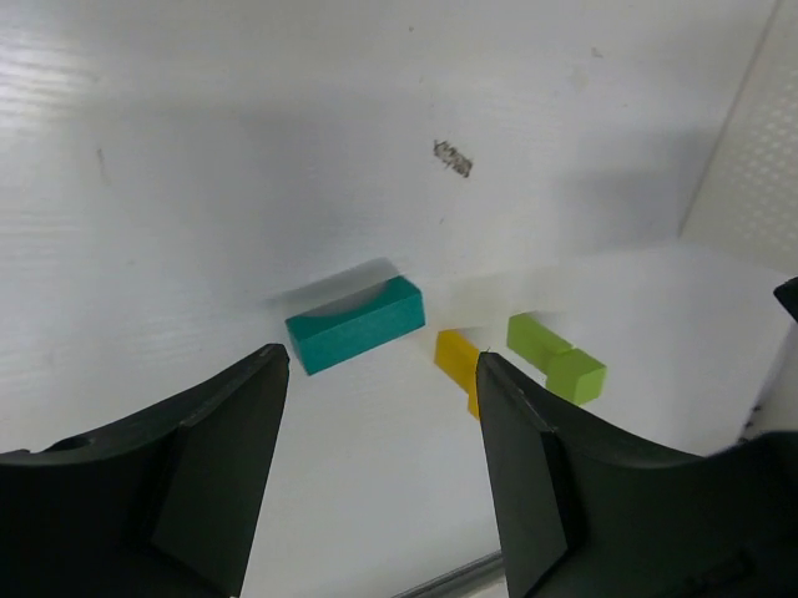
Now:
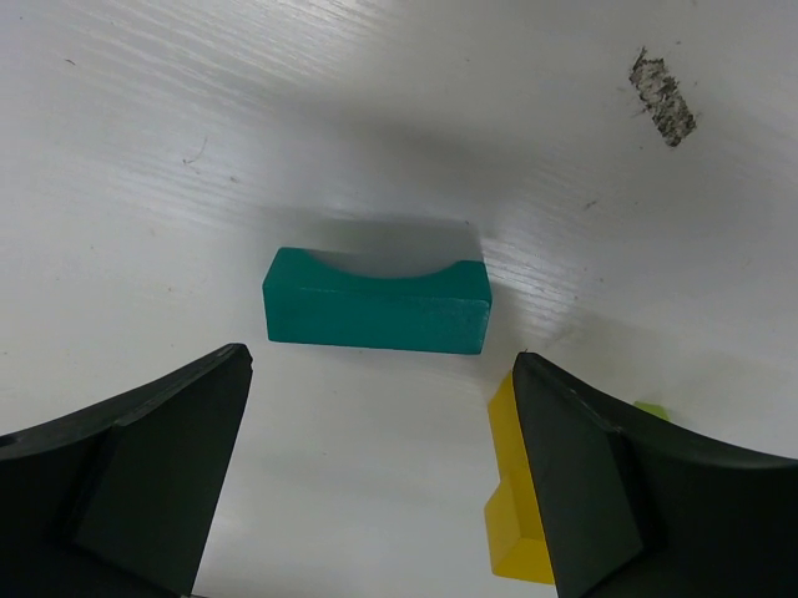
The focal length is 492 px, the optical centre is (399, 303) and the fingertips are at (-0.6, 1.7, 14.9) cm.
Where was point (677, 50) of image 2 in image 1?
[450, 134]
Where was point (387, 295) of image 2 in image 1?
[367, 314]
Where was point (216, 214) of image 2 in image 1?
[240, 318]
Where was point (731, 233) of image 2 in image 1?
[512, 206]
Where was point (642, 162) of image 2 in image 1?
[457, 190]
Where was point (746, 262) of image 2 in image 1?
[526, 217]
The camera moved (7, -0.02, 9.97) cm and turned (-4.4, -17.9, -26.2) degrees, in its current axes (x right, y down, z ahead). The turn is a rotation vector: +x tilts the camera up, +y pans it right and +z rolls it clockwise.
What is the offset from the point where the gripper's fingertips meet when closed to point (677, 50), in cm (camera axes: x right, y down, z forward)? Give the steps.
Same point in image 1: (450, 134)
Lens distortion: small
With the camera's turn undone = (450, 134) rotated by (4.4, 17.9, 26.2) degrees = (708, 154)
Parallax in y = 154 − 50 = 104 px
Pixels from centre = 154 − 303 = -149 px
Depth = (focal length × move down − pixels from centre × move ahead) / parallax = (492 × (-0.02) − (-149) × 9.97) / 104 = (-9.84 − (-1485.53)) / 104 = 1475.69 / 104 = 14.2 cm
Right of the camera ≈ 8.2 cm
Down from the camera ≈ -7.4 cm
Offset = (right, down, depth) − fingertips = (8.2, -7.4, 14.2) − (-0.6, 1.7, 14.9) = (8.8, -9.1, -0.7) cm
Between the fingers? no
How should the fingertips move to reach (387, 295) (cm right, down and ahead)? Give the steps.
Same point in image 1: (367, 314)
Lens distortion: small
With the camera's turn undone = (367, 314) rotated by (4.4, 17.9, 26.2) degrees = (525, 297)
Parallax in x = 525 − 387 = 138 px
Pixels from centre = 525 − 399 = 126 px
Depth = (focal length × move right − pixels from centre × move ahead) / parallax = (492 × 7 − 126 × 9.97) / 138 = (3444 − 1256.22) / 138 = 2187.78 / 138 = 15.9 cm
Right of the camera = (x − centre x) × depth / focal length = (387 − 399) × 15.9 / 492 = -0.4 cm
Down from the camera = (y − centre y) × depth / focal length = (295 − 303) × 15.9 / 492 = -0.3 cm
Offset = (right, down, depth) − fingertips = (-0.4, -0.3, 15.9) − (-0.6, 1.7, 14.9) = (0.2, -2.0, 1.0) cm
Between the fingers? no
